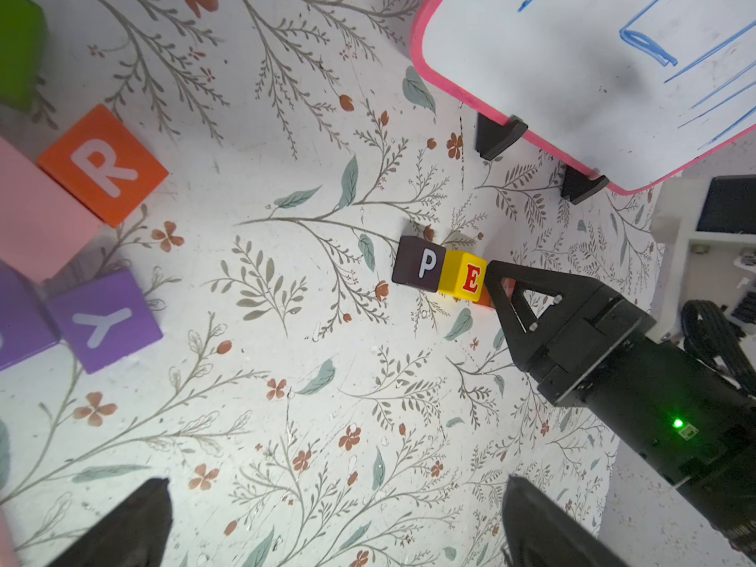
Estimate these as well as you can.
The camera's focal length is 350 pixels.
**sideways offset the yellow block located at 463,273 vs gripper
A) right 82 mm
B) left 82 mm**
A

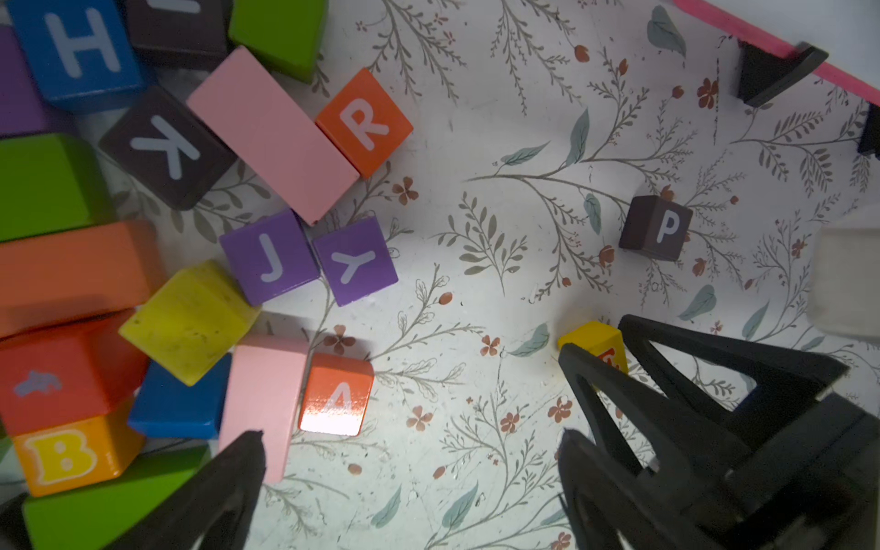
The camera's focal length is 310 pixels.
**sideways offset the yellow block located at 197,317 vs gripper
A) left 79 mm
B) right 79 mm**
A

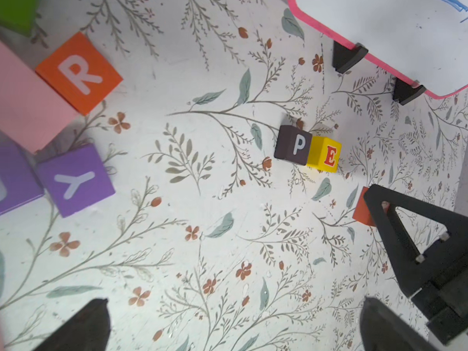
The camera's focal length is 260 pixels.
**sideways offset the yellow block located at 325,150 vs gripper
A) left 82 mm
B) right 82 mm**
B

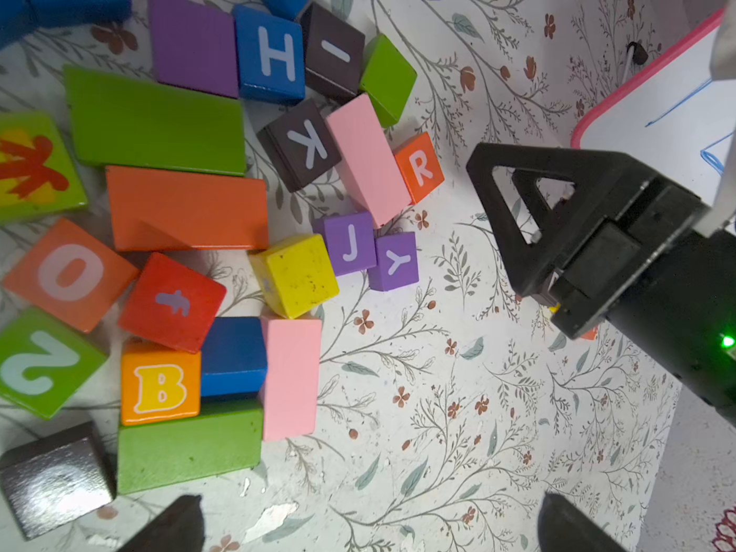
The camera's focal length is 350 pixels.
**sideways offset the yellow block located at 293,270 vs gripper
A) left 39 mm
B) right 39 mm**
A

